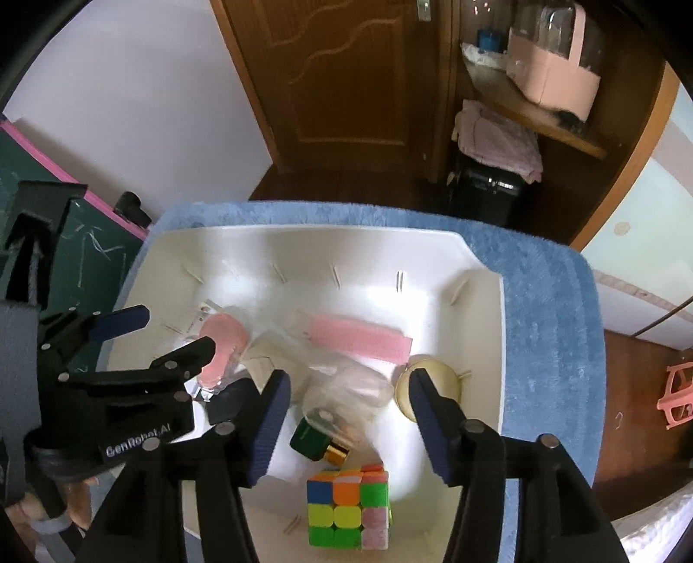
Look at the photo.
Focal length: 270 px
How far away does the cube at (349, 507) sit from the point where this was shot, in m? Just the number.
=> 0.135
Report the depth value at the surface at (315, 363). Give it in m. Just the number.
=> 0.231
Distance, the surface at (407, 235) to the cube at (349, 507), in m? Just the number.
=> 0.184
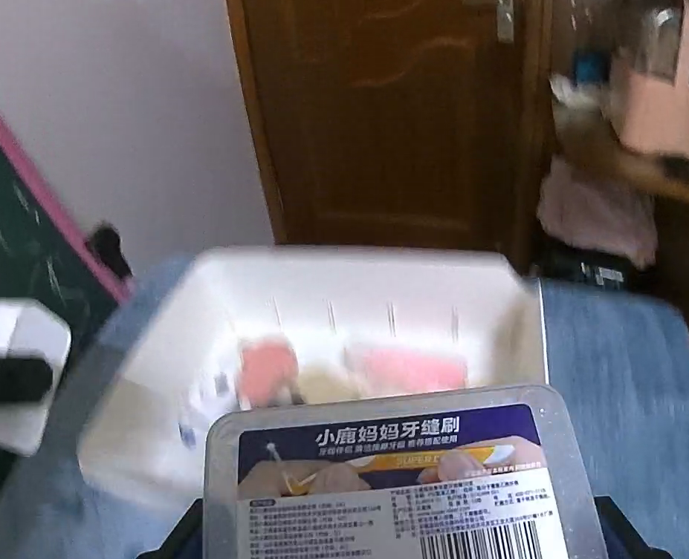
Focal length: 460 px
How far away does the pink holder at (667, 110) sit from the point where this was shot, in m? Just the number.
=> 0.589
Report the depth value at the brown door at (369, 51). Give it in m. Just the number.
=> 1.177
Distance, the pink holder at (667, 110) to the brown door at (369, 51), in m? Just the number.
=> 0.816
